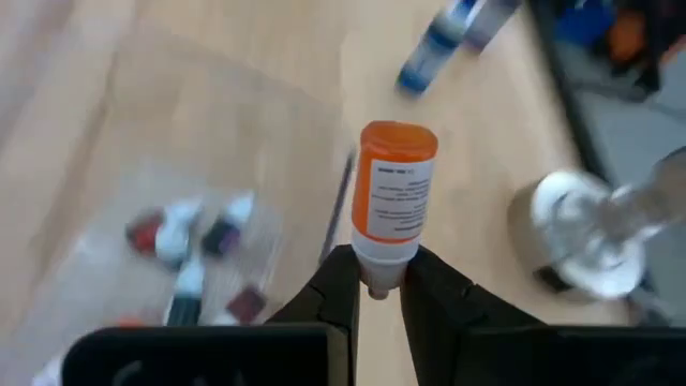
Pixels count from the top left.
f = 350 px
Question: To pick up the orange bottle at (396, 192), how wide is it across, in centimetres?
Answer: Approximately 1.7 cm

